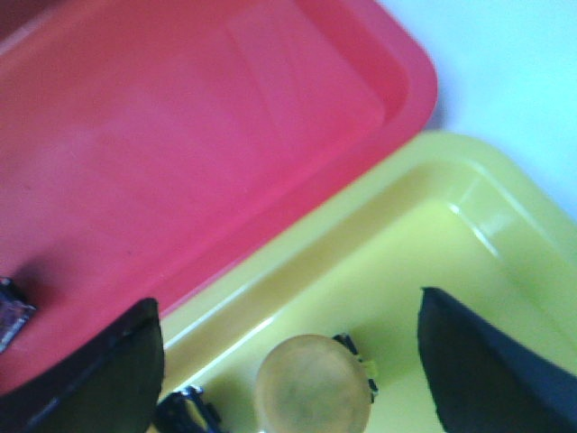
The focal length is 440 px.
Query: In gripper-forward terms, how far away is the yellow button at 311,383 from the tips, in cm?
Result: 2.0
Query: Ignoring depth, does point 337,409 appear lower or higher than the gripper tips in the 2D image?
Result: lower
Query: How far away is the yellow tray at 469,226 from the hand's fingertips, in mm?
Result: 138
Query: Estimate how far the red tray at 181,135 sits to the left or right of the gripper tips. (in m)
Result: 0.068 to the left
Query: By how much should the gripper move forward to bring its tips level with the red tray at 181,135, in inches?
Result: 6.7
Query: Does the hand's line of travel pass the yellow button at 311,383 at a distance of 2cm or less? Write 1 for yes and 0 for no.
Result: 0
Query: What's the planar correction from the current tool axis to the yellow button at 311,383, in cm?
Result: 0.5 to the right, 3.6 down
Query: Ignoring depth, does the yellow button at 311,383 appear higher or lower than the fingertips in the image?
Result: lower
